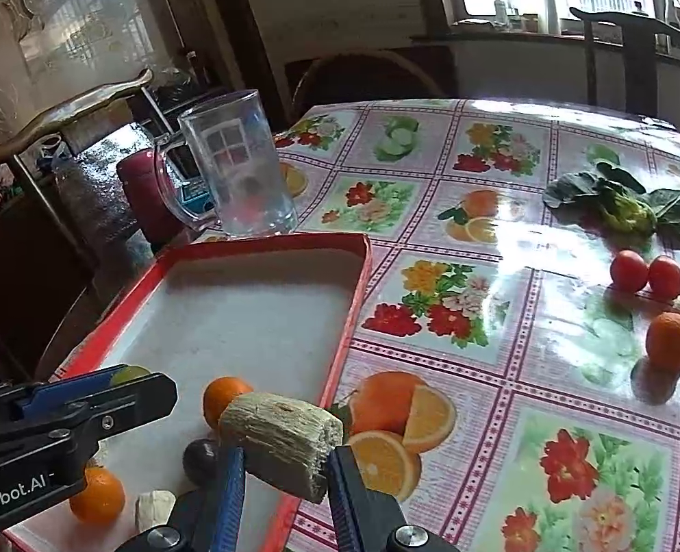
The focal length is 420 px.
Operator: Camera-to-spot at (x=409, y=168) range?
Robot: 467mm.
Operator: The spot at (x=239, y=244) vs the spot at (x=344, y=466), which is nearer the lens?
Robot: The spot at (x=344, y=466).
Operator: How much distance separates the camera from the spot at (x=481, y=475)?
Robot: 187mm.
Operator: Which is closest to the camera between the spot at (x=300, y=320) and the spot at (x=421, y=108)?
Robot: The spot at (x=300, y=320).
Operator: What is the depth value of the spot at (x=164, y=74)?
Robot: 1320mm.
